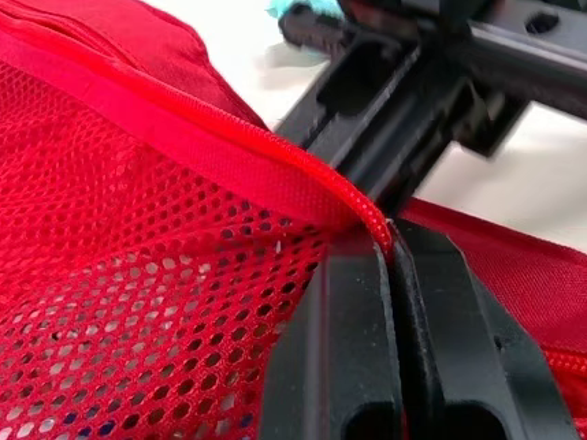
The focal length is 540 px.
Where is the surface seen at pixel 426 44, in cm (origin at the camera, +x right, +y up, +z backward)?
(2.7, 3.6, -10.5)

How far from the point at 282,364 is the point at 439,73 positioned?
2.81 inches

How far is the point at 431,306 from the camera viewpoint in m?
0.07

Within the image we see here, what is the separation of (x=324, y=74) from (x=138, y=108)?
44 mm

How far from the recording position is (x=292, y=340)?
0.07 m

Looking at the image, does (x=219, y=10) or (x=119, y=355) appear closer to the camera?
(x=119, y=355)

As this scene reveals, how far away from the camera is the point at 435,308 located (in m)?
0.07

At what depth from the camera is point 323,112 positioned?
0.384 ft

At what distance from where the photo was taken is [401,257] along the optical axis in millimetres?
78

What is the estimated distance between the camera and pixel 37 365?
10.7 centimetres

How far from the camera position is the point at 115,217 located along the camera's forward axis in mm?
127

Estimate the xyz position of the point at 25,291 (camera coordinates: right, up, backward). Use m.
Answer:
(-0.059, -0.016, -0.123)

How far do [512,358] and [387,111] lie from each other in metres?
0.06

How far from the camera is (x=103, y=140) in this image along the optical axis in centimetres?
14.0

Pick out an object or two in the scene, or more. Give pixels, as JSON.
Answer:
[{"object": "mesh panel", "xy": [70, 295]}]

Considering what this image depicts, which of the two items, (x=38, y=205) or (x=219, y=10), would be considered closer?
(x=38, y=205)

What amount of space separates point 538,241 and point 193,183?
9.3 centimetres

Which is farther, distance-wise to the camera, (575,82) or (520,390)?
(575,82)
